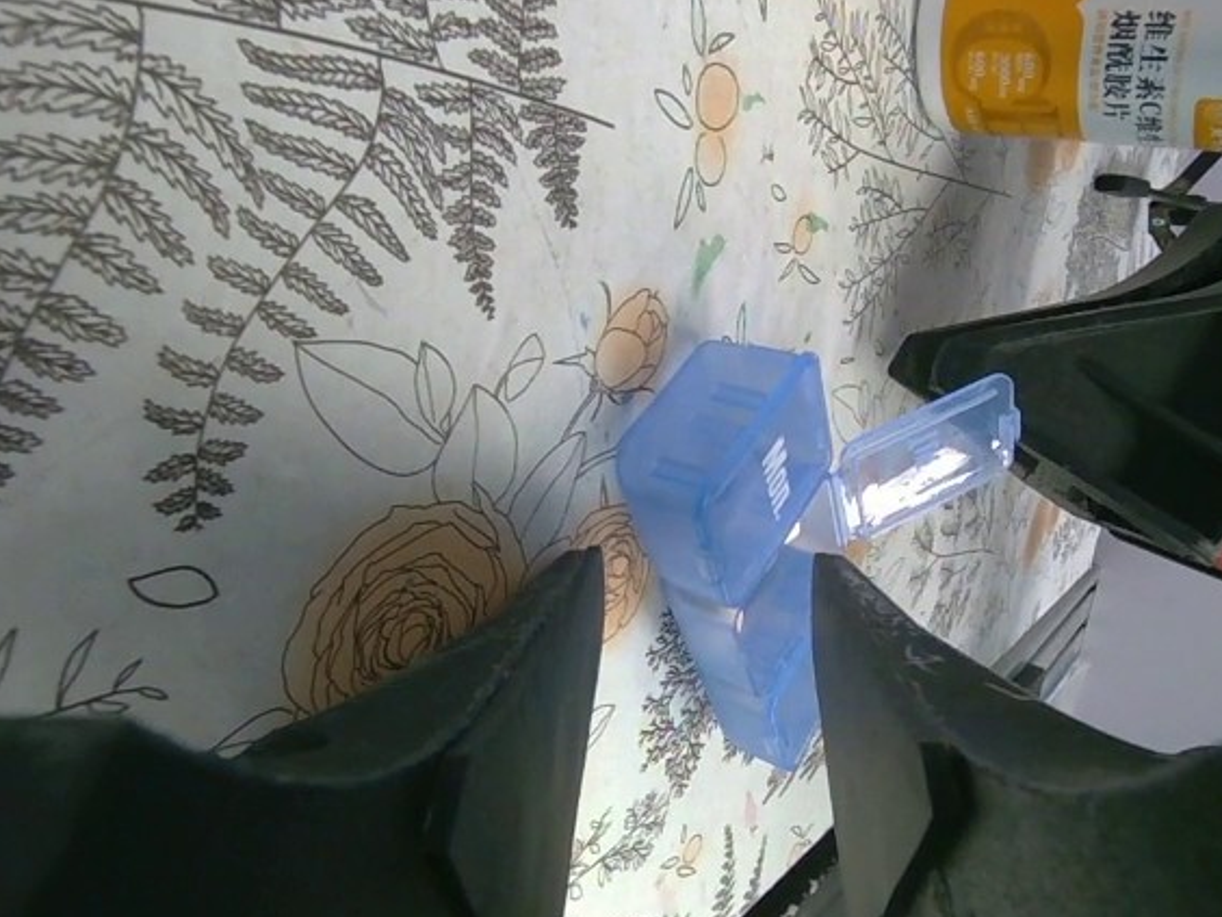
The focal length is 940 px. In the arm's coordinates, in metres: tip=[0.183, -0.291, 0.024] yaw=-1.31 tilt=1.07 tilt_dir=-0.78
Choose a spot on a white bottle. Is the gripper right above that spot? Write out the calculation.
White bottle: at (1203, 35)
Spot straight below the gripper: (699, 569)
Offset right in the picture ~ 0.113 m
Offset up in the picture ~ 0.079 m
Picture right, in the arm's axes = (cos(yaw), sin(yaw)) = (cos(-1.31), sin(-1.31)) = (0.258, -0.966)
Picture up, in the arm's axes = (-sin(yaw), cos(yaw)) = (0.966, 0.258)
Move = offset right * picture right + offset up * picture up = 0.113 * (0.258, -0.966) + 0.079 * (0.966, 0.258) = (0.105, -0.089) m
Target = tip + move = (0.183, -0.291) + (0.105, -0.089) = (0.288, -0.380) m
Length of the move = sqrt(0.105**2 + (-0.089)**2) = 0.138 m
Lined up (within 0.02 m)? 0.138 >= 0.02, so no
